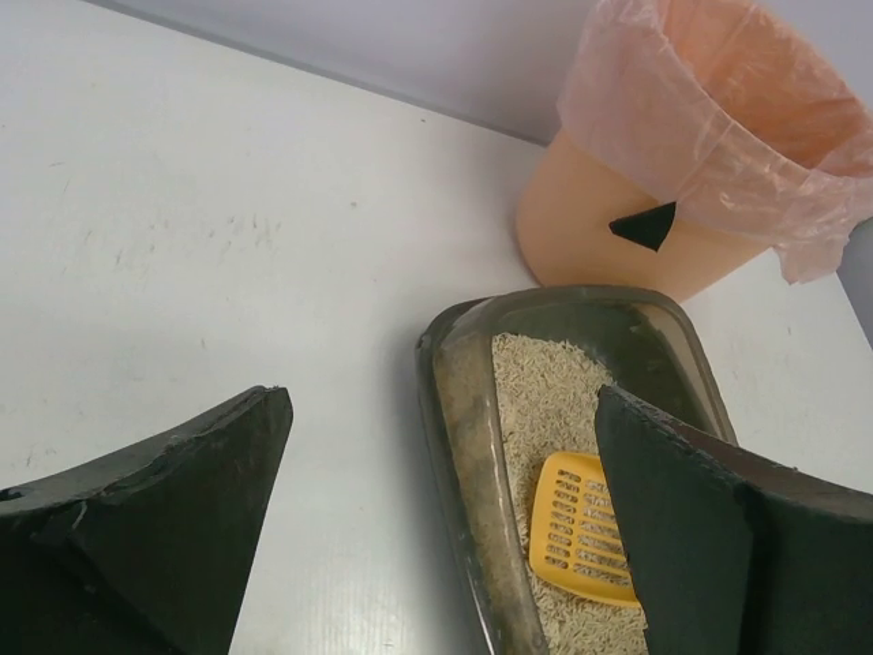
Q1. distance left right from fingers to the yellow slotted scoop?
A1. The left/right gap between the gripper fingers and the yellow slotted scoop measures 10.8cm right.

Q2. distance left right from fingers to the beige litter?
A2. The left/right gap between the gripper fingers and the beige litter measures 10.2cm right.

Q3. What is the depth value of the yellow slotted scoop?
A3. Seen from the camera, the yellow slotted scoop lies at a depth of 41.3cm.

